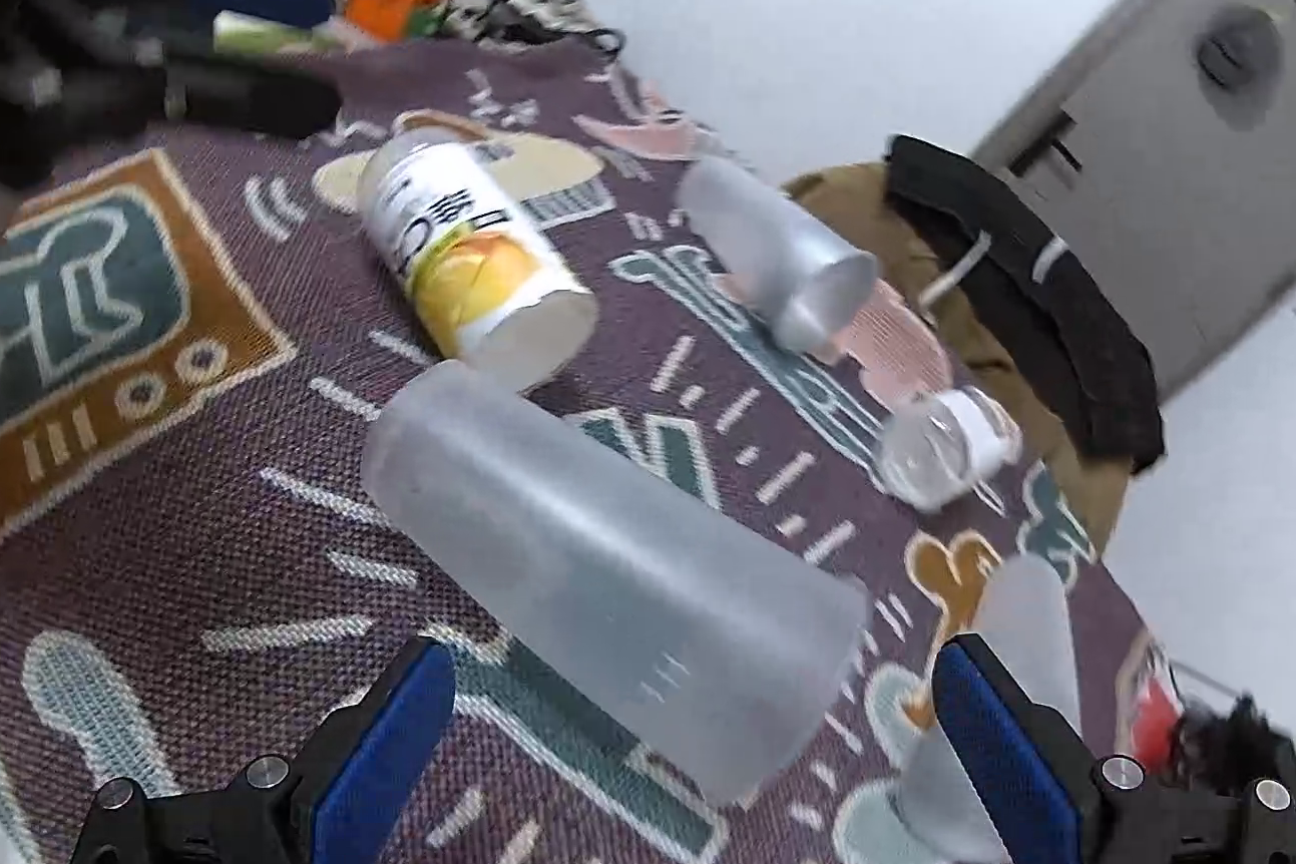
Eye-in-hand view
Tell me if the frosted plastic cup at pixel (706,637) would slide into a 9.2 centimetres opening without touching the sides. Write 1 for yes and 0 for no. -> 1
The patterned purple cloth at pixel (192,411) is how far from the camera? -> 17.0 centimetres
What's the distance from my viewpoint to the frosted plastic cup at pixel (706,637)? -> 15.2 centimetres
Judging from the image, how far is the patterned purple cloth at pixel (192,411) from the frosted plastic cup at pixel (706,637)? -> 19.6 centimetres
